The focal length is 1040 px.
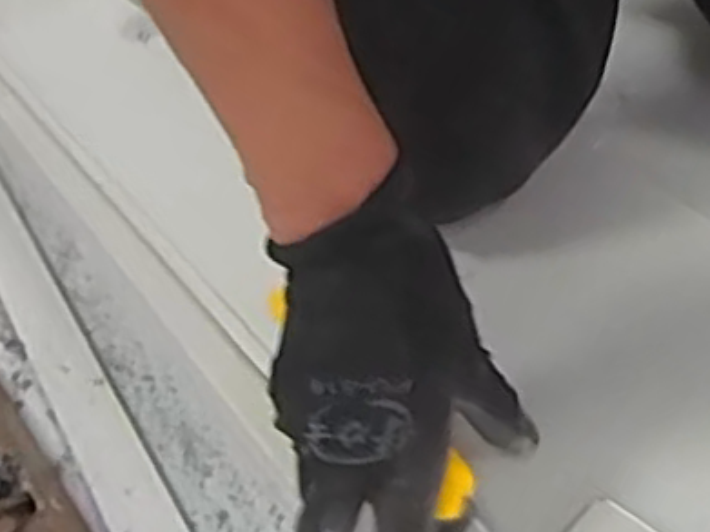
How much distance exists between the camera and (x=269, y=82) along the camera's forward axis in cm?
37.9

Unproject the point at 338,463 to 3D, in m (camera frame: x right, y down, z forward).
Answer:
(-0.005, 0.074, 0.394)

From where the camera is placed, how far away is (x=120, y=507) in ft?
2.12

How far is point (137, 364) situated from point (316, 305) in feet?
1.20

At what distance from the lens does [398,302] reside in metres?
0.40

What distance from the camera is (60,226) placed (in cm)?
87.6

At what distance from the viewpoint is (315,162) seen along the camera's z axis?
39.1 cm

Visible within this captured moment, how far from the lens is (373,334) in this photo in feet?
1.29

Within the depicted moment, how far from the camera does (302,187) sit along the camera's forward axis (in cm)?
39.5

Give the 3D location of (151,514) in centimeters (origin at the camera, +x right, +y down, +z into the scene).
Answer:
(-11.7, 14.8, 63.7)

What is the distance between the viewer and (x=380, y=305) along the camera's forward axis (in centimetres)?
39.5

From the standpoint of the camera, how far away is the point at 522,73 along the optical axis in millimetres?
507

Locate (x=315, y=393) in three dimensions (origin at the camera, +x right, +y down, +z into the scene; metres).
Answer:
(-0.013, 0.048, 0.399)
